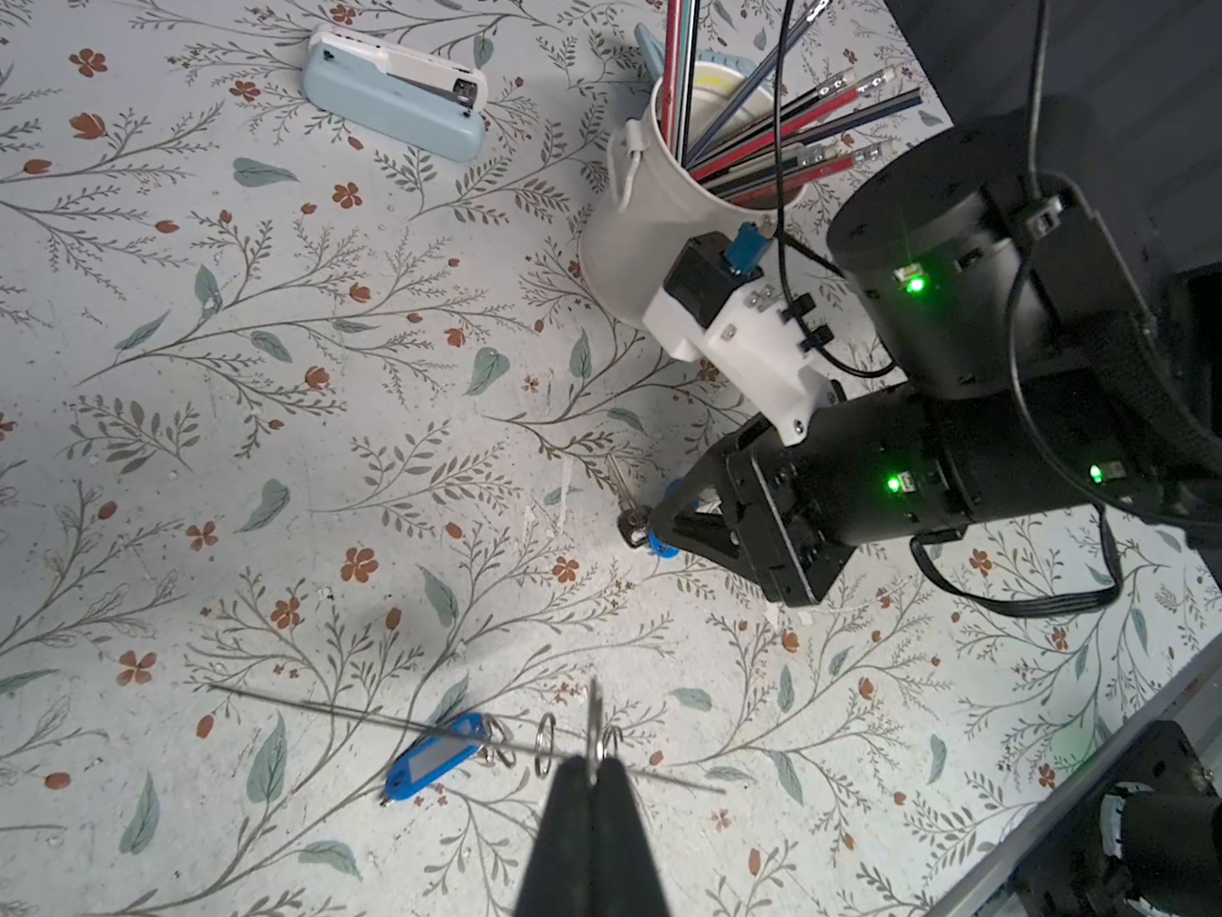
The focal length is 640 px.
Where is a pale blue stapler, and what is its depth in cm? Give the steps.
Pixel: (407, 94)
Edge pixels: (382, 133), (409, 49)
Apparent span = √((409 − 382)² + (133 − 49)²) = 88 px
Physical span ≈ 5.0 cm
Depth = focal length × physical span ÷ apparent span = 640 × 5.0 ÷ 88 = 36.4 cm
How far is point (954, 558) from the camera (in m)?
0.44
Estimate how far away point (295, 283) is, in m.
0.34
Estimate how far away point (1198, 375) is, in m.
0.18
